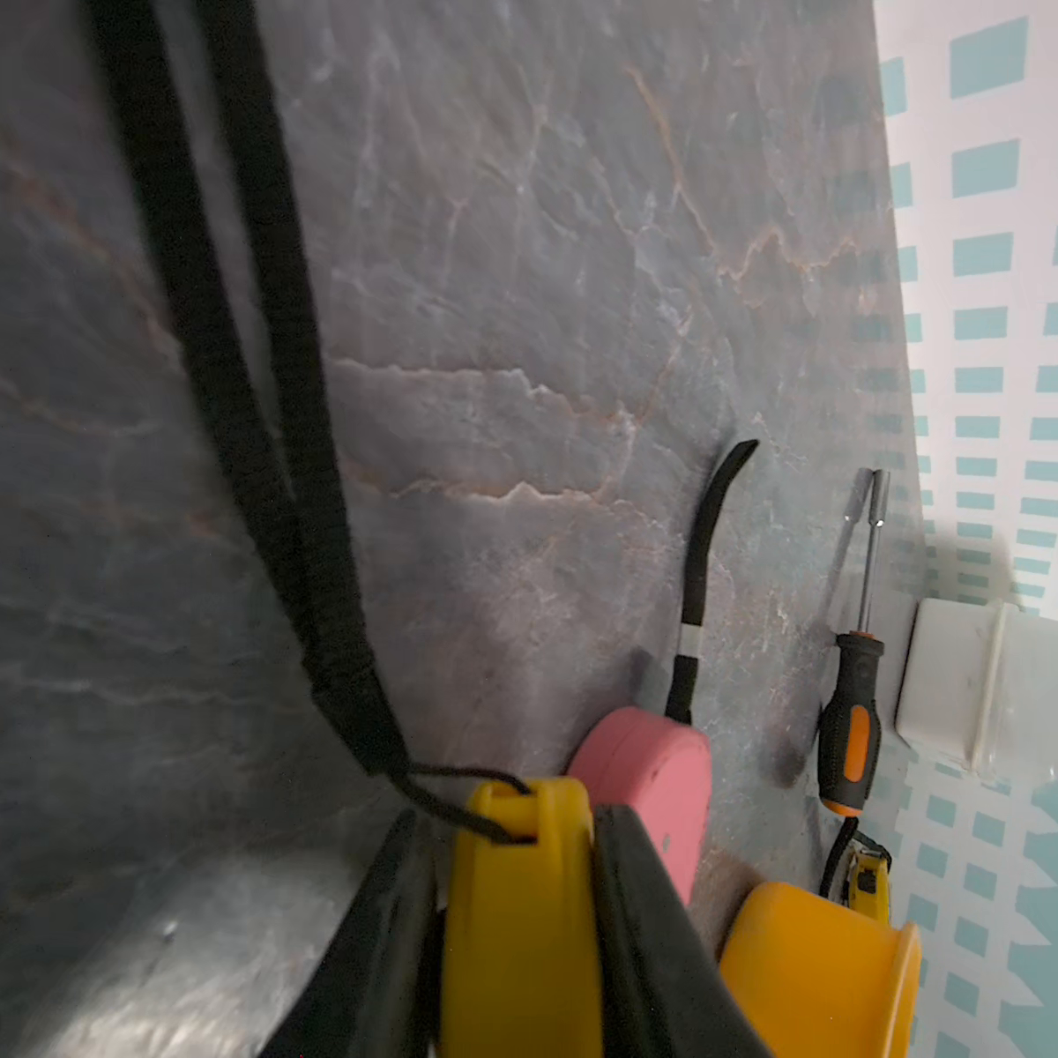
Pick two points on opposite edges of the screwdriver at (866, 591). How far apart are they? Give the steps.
Physical size: about 19.8 cm
Endpoints: (839, 815), (882, 470)
Size in pixels = sqrt((882 - 839)^2 + (815 - 470)^2) = 348 px
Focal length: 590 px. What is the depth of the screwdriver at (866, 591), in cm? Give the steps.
Distance from the camera = focal length * physical size / size in pixels = 590 * 19.8 / 348 = 33.6 cm
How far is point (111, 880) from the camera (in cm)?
7.6
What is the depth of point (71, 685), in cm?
7.0
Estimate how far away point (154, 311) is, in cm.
7.2
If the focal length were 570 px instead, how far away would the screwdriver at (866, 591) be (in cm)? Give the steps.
Distance from the camera = focal length * physical size / size in pixels = 570 * 19.8 / 348 = 32.4 cm
